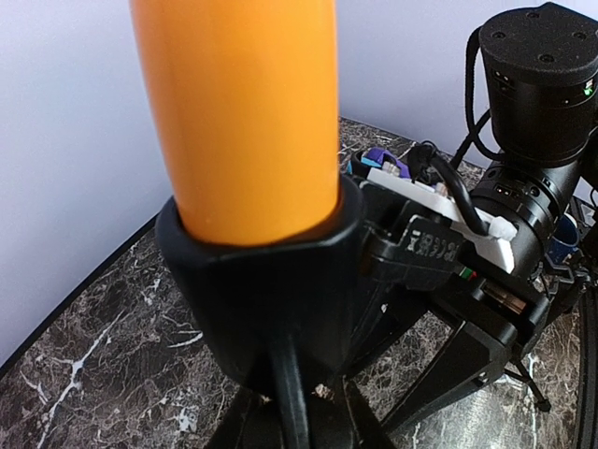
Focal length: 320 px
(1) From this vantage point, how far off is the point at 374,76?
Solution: 727 millimetres.
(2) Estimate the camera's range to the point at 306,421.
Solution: 61 millimetres.
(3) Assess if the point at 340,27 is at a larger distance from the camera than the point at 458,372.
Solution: Yep.
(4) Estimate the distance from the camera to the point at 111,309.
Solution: 380 millimetres.
